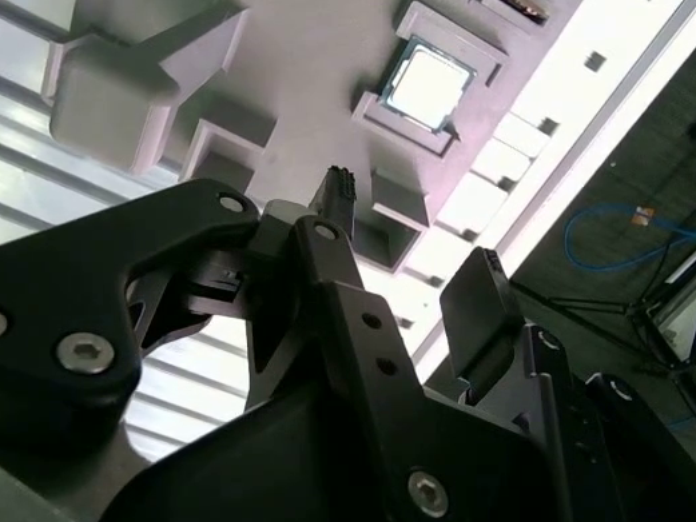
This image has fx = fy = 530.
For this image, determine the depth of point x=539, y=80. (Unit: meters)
Its depth is about 0.280 meters.
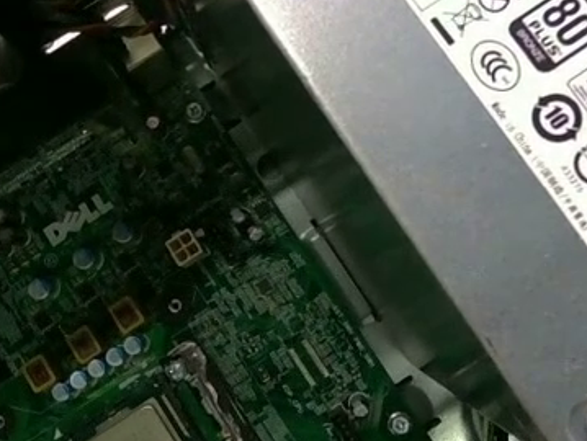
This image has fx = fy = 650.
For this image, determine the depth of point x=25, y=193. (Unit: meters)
Its depth is about 0.236 meters.
